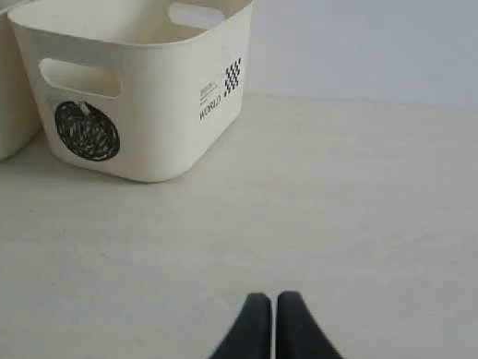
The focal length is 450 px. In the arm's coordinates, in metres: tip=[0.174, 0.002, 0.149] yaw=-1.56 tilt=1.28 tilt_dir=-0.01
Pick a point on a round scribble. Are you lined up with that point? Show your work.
Round scribble: pixel (88, 132)
Where the gripper would land if lowered vertically: below the image
Gap right in the image ≈ -0.166 m
Gap up in the image ≈ 0.306 m
Image right, in the arm's axes = (cos(yaw), sin(yaw)) = (cos(-1.56), sin(-1.56)) = (0.011, -1.000)
Image up, in the arm's axes = (-sin(yaw), cos(yaw)) = (1.000, 0.011)
Move = gap right × image right + gap up × image up = -0.166 × (0.011, -1.000) + 0.306 × (1.000, 0.011) = (0.304, 0.169) m
New position = tip + move = (0.174, 0.002) + (0.304, 0.169) = (0.478, 0.171) m
Length of the move = √(0.304² + 0.169²) = 0.348 m
Lined up (within 0.02 m)? 0.348 ≥ 0.02, so no
